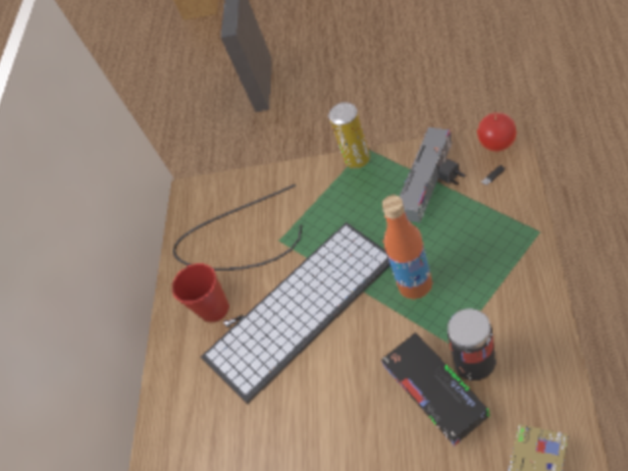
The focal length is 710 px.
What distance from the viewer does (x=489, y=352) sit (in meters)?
1.03

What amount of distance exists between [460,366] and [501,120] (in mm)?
492

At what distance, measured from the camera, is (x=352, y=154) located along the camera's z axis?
4.503 ft

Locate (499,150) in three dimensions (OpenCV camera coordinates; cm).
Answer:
(35.0, -16.2, 131.5)

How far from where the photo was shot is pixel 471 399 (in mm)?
1044

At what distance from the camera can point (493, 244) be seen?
48.25 inches

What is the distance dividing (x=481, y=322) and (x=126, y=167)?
714mm

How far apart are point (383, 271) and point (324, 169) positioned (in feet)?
0.94

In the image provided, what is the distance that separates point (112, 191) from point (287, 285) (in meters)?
0.34

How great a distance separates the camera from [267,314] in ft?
4.09

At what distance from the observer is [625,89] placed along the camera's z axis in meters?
2.52

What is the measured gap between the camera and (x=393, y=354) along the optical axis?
1.12m

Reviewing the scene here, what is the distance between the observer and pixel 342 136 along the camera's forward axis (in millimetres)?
1336

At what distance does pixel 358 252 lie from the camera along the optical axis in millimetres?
1273

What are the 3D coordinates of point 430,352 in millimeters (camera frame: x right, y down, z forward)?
(186, 185, 1108)

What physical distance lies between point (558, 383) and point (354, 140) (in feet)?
1.92

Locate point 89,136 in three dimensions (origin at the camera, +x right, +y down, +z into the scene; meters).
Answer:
(-0.368, -0.163, 1.228)

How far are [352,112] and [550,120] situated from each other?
1462mm
